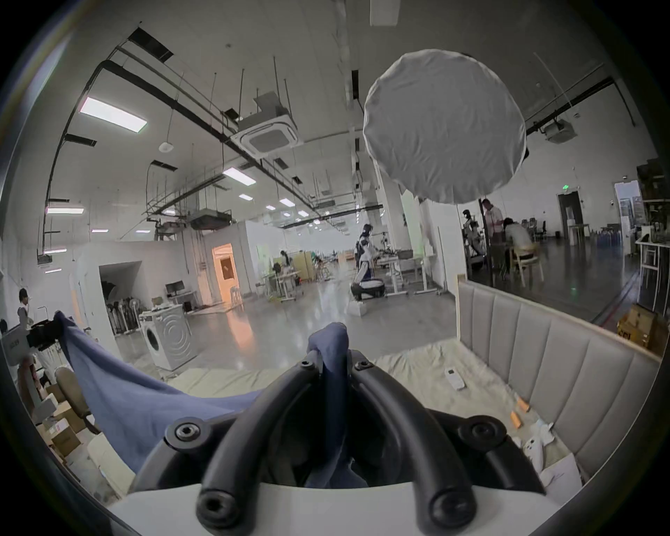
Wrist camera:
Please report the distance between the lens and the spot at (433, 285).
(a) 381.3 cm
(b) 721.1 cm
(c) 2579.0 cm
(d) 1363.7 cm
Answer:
(a) 381.3 cm
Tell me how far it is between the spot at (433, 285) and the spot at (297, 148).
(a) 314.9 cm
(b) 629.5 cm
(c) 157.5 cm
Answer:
(b) 629.5 cm
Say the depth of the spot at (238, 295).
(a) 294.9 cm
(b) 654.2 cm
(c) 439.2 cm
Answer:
(b) 654.2 cm
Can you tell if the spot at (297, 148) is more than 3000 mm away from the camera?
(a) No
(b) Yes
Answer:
(b) Yes
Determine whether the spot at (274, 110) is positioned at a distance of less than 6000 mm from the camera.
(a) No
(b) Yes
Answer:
(b) Yes
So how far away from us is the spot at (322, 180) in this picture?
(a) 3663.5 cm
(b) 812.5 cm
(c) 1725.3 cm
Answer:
(b) 812.5 cm
